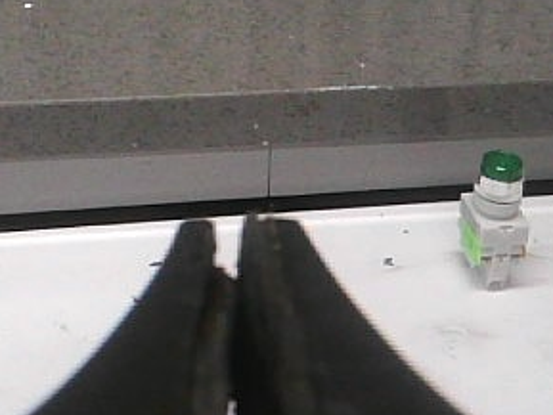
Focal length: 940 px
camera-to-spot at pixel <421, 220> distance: 638 millimeters.
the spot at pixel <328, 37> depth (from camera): 652 millimeters.
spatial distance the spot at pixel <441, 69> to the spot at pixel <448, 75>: 10 millimeters.
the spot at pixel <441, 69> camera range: 614 millimeters.
